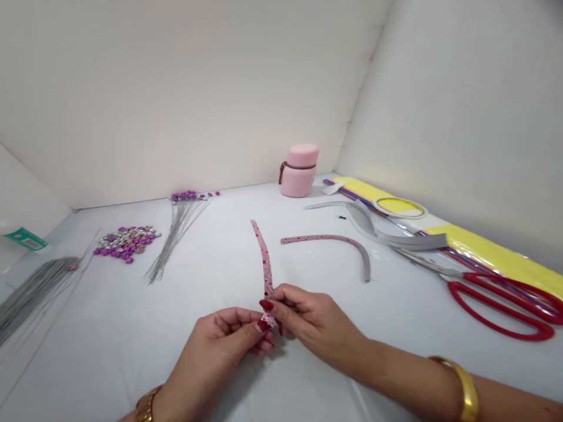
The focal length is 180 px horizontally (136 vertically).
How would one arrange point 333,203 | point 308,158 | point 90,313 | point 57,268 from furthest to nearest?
point 333,203, point 308,158, point 57,268, point 90,313

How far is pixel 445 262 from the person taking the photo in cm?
38.1

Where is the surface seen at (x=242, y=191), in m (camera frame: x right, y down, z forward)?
(-0.117, -0.076, 0.533)

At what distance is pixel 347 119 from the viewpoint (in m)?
0.59

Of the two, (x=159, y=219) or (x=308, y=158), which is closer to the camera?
(x=159, y=219)

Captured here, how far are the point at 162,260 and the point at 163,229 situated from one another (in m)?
0.10

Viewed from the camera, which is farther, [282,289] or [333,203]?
[333,203]

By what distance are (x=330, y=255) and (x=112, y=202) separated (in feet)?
1.88

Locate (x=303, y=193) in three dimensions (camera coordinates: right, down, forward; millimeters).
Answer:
(51, -61, 518)

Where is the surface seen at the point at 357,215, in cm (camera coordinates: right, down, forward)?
(15.4, 1.3, 46.5)

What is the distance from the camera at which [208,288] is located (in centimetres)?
26.2

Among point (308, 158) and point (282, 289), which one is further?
point (308, 158)

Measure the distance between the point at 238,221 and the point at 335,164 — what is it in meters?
0.45

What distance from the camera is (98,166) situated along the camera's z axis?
489 mm

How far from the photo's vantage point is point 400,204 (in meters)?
0.50

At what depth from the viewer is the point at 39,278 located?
8.19 inches

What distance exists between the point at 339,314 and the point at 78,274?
1.314ft

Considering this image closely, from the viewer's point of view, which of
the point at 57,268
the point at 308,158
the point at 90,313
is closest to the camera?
the point at 90,313

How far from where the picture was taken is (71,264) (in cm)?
23.9

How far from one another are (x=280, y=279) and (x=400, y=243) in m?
0.24

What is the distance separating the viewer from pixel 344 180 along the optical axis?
0.58m

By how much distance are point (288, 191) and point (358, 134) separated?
292 mm

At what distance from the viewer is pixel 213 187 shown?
56.1cm
